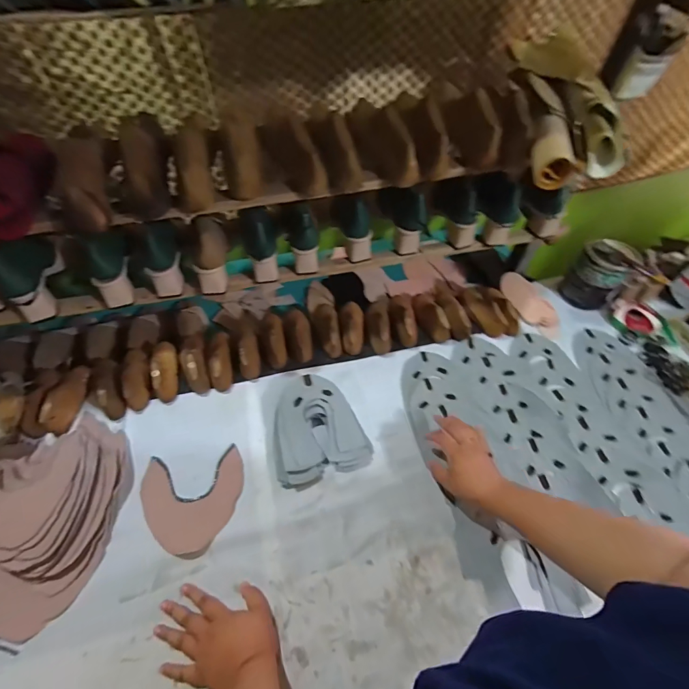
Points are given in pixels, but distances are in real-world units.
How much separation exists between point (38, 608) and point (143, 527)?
0.521ft

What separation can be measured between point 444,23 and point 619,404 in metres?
0.847

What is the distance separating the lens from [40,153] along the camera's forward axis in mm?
552

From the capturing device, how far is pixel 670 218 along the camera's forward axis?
1.406 meters

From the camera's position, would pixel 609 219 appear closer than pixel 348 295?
No

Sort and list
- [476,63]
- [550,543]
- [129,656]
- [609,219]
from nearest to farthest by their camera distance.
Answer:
[550,543] → [129,656] → [476,63] → [609,219]

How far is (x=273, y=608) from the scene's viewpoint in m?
0.559

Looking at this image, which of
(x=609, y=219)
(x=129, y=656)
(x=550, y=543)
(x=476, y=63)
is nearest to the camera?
(x=550, y=543)

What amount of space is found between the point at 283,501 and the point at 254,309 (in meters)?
0.575

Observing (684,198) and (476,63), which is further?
(684,198)

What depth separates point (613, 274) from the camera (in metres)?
0.808

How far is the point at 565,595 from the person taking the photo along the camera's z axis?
565mm

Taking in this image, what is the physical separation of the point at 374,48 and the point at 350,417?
0.767 metres

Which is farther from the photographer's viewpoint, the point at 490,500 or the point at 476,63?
the point at 476,63

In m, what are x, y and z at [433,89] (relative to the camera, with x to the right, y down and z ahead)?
(0.207, -0.595, 0.884)

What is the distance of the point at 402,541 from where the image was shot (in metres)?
0.612

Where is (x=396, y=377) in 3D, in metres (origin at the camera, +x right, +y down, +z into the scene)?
(0.106, 0.068, 0.779)

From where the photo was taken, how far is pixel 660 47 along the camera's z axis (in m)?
0.633

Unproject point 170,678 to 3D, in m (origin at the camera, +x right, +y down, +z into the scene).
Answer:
(-0.233, 0.447, 0.508)

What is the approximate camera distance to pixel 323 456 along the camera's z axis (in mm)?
674

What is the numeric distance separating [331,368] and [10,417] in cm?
55.0

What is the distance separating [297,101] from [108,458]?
809mm

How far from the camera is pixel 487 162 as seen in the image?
64.3cm
